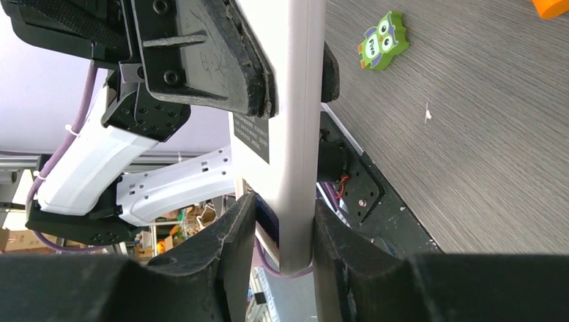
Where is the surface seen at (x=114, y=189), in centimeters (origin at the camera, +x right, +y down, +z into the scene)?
(-22.3, 3.7, 41.5)

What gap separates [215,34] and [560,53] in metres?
0.278

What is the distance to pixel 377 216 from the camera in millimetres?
424

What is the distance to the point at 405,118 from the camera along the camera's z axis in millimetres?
384

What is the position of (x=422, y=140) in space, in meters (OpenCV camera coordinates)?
(0.158, -0.024, 0.361)

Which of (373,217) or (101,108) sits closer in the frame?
(101,108)

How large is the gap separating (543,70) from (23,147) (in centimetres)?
81.6

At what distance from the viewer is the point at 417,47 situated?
367 millimetres

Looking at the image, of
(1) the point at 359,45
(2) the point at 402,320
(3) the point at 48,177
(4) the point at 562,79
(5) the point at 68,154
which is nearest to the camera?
(2) the point at 402,320

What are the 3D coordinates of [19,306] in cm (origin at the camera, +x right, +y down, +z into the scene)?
(-2.6, 1.4, 3.1)

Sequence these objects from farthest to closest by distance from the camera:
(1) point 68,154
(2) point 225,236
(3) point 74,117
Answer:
(3) point 74,117
(1) point 68,154
(2) point 225,236

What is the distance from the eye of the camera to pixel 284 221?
0.109 meters

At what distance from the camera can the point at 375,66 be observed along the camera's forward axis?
40.9 centimetres

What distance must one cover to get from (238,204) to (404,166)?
304 mm

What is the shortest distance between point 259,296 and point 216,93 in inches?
29.91

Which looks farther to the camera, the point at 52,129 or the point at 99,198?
the point at 52,129

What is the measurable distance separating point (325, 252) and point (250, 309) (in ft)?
2.633

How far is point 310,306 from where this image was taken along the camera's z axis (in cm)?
58.3

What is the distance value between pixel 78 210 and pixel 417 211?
0.397m

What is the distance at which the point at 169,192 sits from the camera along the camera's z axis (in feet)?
1.352

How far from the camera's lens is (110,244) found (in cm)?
42.0

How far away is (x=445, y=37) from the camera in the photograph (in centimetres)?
33.4

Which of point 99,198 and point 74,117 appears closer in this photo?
point 99,198
